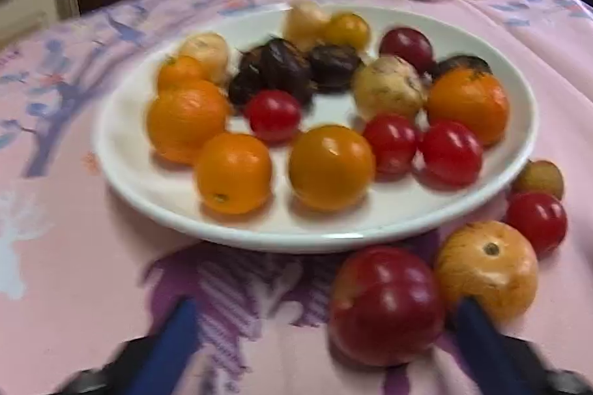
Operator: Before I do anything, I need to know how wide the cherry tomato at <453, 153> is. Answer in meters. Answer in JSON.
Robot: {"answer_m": 0.030}
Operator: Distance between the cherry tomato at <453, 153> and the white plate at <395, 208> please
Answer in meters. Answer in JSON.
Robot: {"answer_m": 0.037}
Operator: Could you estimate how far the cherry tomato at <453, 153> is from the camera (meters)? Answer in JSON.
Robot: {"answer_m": 0.173}
